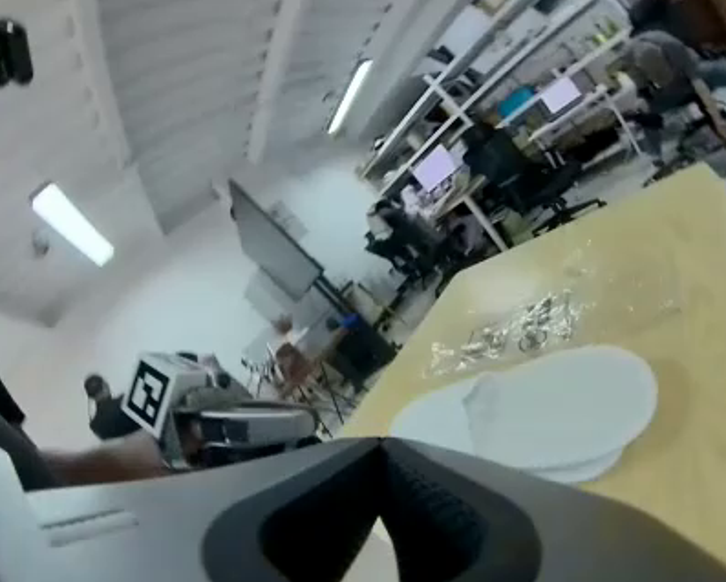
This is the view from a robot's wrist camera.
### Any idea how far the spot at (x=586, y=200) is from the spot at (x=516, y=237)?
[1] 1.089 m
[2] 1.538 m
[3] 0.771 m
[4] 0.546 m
3

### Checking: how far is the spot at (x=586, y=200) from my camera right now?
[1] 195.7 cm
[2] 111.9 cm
1

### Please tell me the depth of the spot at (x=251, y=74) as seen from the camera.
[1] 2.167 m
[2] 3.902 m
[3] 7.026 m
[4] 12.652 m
1

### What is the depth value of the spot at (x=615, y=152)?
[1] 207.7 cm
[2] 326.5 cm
1

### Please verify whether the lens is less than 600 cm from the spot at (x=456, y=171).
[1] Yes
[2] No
1

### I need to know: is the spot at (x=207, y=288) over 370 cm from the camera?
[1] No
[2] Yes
1

